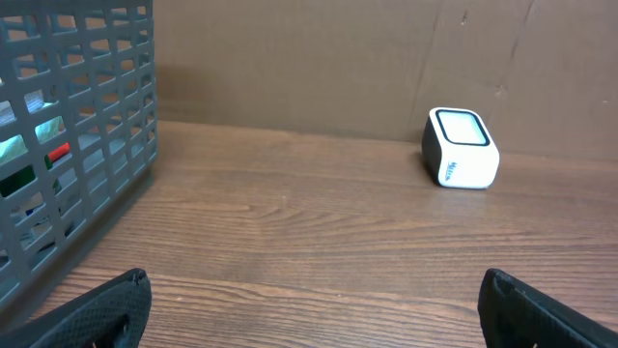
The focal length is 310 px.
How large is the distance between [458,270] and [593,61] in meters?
0.484

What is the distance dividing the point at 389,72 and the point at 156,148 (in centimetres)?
40.7

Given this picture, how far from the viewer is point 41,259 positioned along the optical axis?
24.5cm

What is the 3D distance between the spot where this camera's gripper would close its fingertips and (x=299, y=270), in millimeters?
234

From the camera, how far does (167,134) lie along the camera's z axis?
57.2 centimetres

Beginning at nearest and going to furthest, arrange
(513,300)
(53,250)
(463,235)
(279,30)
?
(513,300) < (53,250) < (463,235) < (279,30)

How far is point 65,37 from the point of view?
0.227 metres

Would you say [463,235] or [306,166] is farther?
[306,166]

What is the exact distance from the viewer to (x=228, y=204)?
0.407 m

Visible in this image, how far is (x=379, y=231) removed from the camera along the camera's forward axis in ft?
1.257

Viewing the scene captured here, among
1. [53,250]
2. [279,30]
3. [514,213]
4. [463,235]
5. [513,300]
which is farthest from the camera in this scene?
[279,30]

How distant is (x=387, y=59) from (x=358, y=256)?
14.63 inches

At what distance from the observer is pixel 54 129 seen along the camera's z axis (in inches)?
9.73

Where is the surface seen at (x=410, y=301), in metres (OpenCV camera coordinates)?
(0.096, 0.120, 0.298)

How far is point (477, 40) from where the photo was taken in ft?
1.736

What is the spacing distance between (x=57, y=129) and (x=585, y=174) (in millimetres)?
767

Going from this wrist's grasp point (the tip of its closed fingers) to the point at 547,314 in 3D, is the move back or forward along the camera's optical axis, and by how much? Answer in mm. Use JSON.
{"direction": "back", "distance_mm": 29}

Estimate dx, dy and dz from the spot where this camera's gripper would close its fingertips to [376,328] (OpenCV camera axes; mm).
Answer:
(58, 99, 176)

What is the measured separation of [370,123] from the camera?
24.26 inches

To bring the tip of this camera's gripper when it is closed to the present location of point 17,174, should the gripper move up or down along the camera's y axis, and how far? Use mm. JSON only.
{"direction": "up", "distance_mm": 34}

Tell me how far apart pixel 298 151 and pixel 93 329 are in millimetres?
493

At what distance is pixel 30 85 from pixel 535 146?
0.755 metres

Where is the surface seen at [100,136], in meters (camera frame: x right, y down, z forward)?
(-0.197, -0.036, 0.293)

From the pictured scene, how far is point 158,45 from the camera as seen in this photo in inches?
22.40

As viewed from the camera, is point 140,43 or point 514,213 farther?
point 514,213

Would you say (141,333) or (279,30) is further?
(279,30)

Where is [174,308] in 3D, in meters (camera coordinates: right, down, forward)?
(-0.118, 0.117, 0.272)
